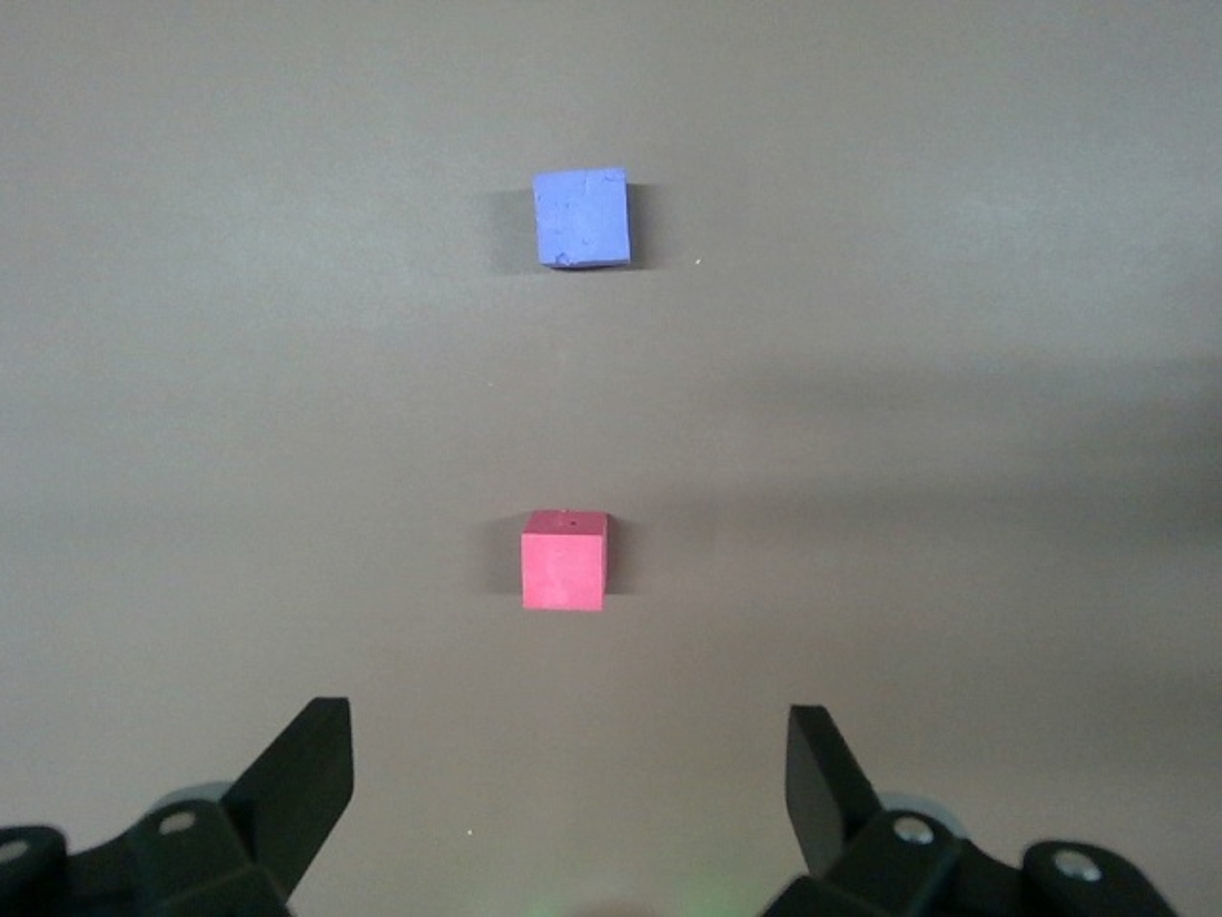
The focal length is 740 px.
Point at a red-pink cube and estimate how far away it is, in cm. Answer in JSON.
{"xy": [562, 539], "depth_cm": 54.1}
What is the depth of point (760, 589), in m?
0.607
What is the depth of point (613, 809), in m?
0.657
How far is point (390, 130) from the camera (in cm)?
53.8
